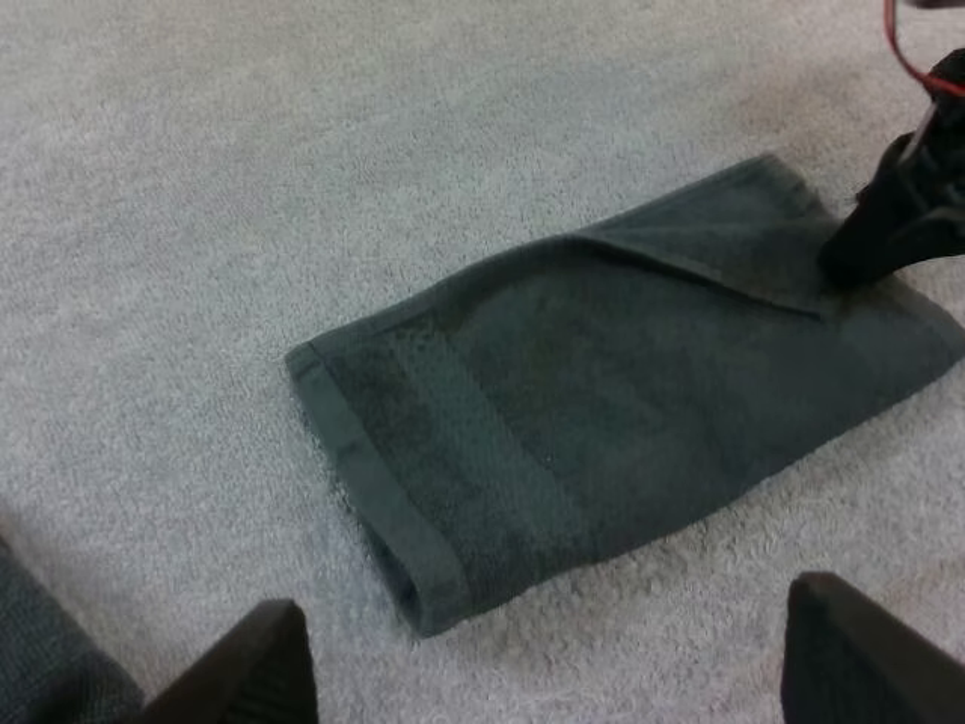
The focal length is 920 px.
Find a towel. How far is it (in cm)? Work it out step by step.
Position in the image: (603, 423)
Opposite edges: (571, 233), (702, 518)
Size in the image = √((702 − 571)² + (518 − 233)²) = 314 px
Actual size ≈ 14.4 cm
Distance = focal length × actual size / size in the image = 920 × 14.4 / 314 = 42.2 cm
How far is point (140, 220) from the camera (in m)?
0.404
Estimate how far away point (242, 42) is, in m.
0.459
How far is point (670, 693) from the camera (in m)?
0.357
